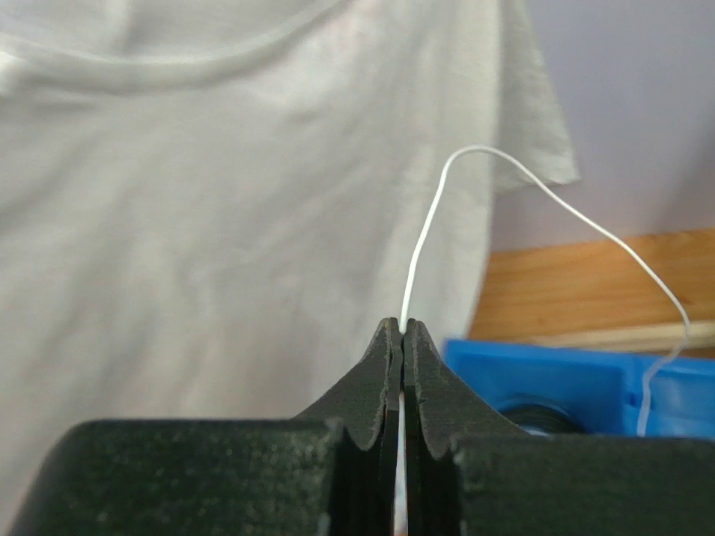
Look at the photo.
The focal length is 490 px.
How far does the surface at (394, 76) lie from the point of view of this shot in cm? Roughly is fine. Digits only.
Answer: 22
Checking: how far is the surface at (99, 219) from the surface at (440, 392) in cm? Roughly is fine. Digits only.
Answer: 8
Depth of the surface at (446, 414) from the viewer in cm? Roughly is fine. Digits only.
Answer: 8
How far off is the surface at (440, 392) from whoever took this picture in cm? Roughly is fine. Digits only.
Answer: 9
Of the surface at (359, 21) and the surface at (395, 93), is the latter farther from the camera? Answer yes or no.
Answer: Yes
